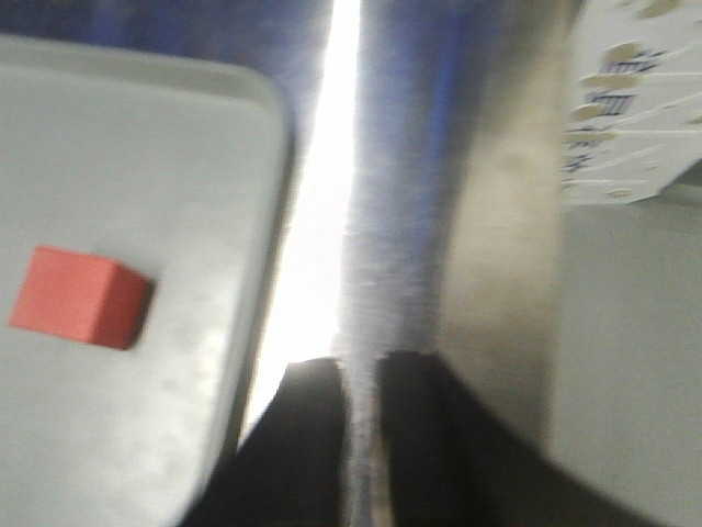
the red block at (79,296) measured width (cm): 3.5
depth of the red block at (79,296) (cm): 22.4
